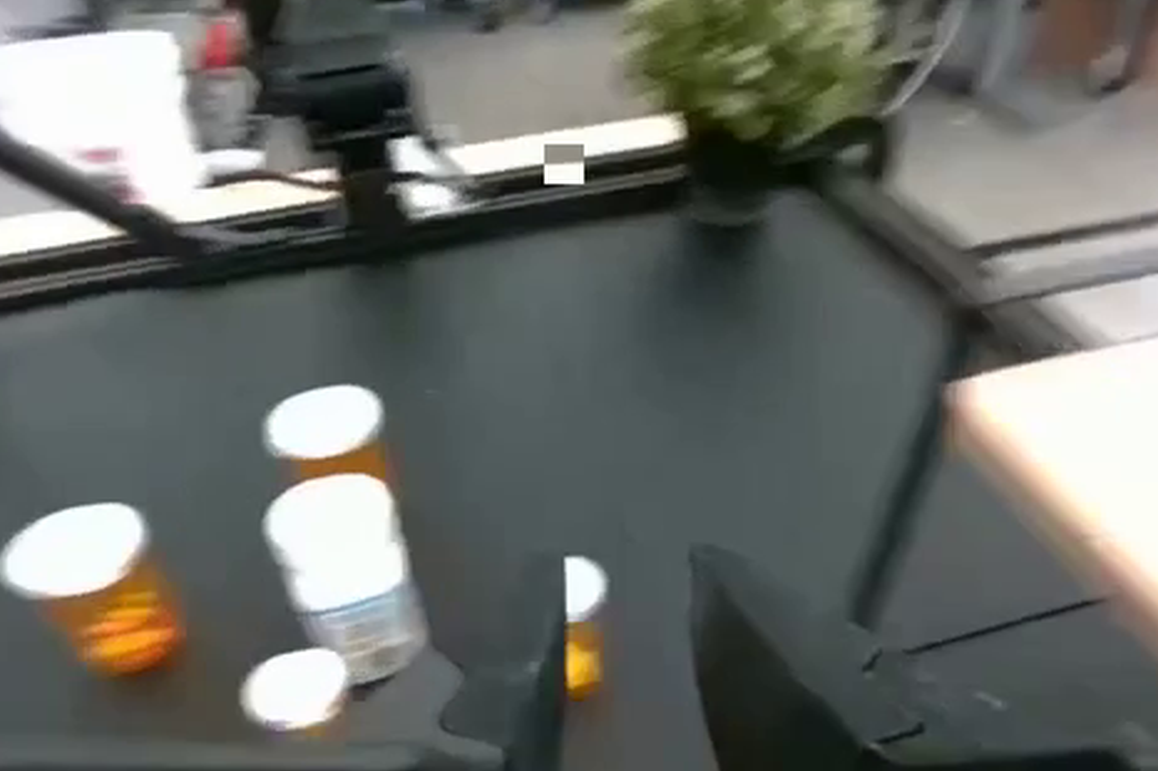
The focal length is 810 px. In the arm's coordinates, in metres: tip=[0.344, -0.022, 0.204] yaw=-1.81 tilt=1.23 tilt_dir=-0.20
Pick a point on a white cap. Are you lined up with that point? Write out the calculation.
White cap: at (73, 553)
Spot straight below the gripper: below the picture
Gap right in the picture ≈ -0.221 m
Gap up in the picture ≈ 0.147 m
Picture right, in the arm's axes = (cos(yaw), sin(yaw)) = (cos(-1.81), sin(-1.81)) = (-0.237, -0.972)
Picture up, in the arm's axes = (-sin(yaw), cos(yaw)) = (0.972, -0.237)
Move = gap right × picture right + gap up × picture up = -0.221 × (-0.237, -0.972) + 0.147 × (0.972, -0.237) = (0.195, 0.180) m
Target = tip + move = (0.344, -0.022) + (0.195, 0.180) = (0.539, 0.158) m
Distance to move = √(0.195² + 0.180²) = 0.265 m
Lined up (within 0.02 m)? 0.265 ≥ 0.02, so no
